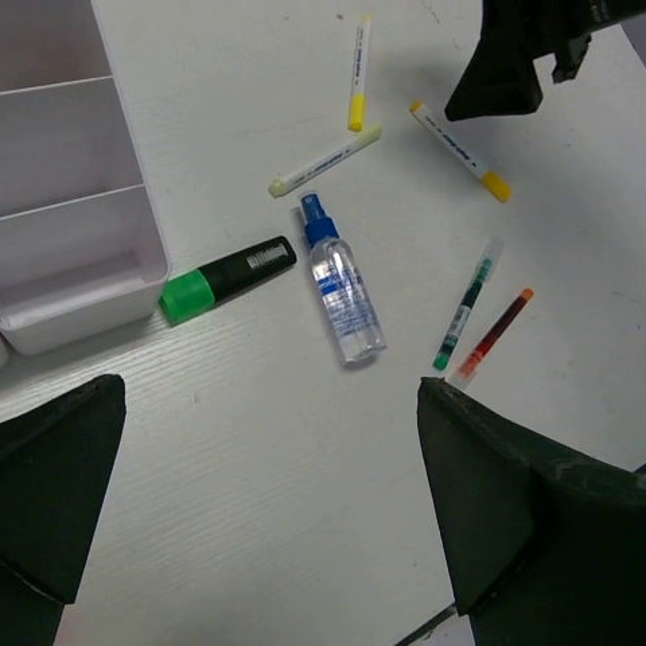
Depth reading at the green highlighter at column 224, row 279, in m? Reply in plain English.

The camera sees the green highlighter at column 224, row 279 at a depth of 0.363 metres.

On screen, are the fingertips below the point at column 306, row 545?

No.

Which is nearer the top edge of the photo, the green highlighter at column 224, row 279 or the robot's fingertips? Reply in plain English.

The green highlighter at column 224, row 279 is nearer the top of the photo than the robot's fingertips.

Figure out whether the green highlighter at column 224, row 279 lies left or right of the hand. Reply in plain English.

Relative to my fingers, the green highlighter at column 224, row 279 is on my left.

